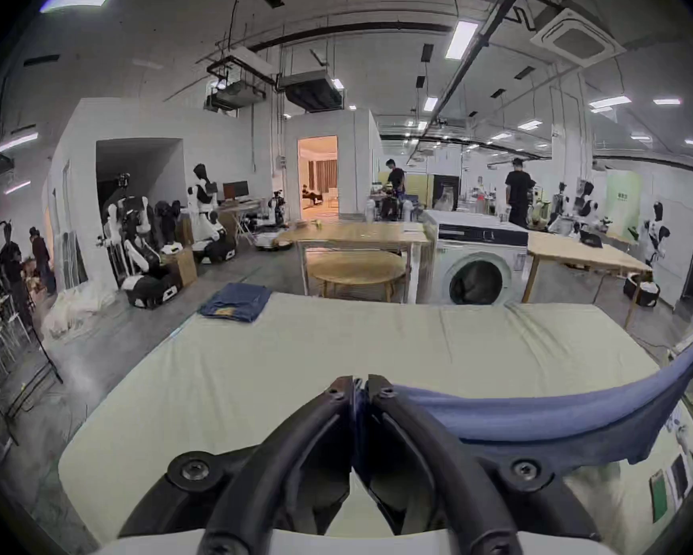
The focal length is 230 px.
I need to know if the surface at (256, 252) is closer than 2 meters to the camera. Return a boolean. False
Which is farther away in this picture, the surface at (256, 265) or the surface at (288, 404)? The surface at (256, 265).
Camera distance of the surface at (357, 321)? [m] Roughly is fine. Approx. 0.8 meters.
